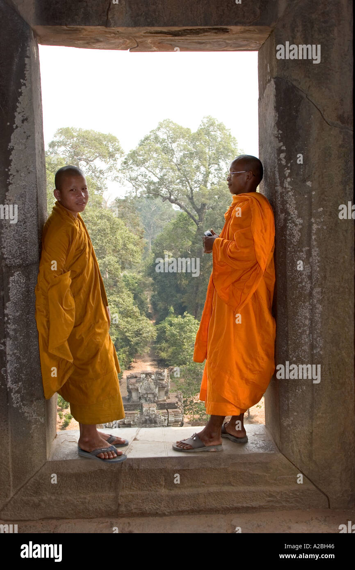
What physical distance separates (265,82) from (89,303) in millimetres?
1769

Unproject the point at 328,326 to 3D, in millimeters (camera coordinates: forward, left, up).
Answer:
(2775, -899, -247)

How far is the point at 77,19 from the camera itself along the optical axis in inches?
104

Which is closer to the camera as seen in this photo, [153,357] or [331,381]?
[331,381]

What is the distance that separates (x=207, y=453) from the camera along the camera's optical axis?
2.84 meters

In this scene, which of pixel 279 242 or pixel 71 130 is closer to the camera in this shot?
pixel 279 242

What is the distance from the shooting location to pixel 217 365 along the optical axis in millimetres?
2797

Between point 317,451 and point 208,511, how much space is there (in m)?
0.73

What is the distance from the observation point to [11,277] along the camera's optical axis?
264cm

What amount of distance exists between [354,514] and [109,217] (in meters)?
17.2

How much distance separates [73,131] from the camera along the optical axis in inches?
876

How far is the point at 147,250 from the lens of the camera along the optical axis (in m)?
24.5

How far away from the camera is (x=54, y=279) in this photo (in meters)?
2.63

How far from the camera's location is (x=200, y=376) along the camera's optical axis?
60.2 ft

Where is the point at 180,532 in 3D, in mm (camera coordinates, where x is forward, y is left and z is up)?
(2572, -15, -1359)

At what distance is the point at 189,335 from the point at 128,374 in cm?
296

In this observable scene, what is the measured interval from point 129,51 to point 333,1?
1.25m

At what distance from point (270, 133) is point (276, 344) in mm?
1285

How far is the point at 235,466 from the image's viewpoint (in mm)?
2781

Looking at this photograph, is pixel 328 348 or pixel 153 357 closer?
pixel 328 348

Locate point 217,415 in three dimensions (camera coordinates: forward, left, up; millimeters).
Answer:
(2865, -242, -800)
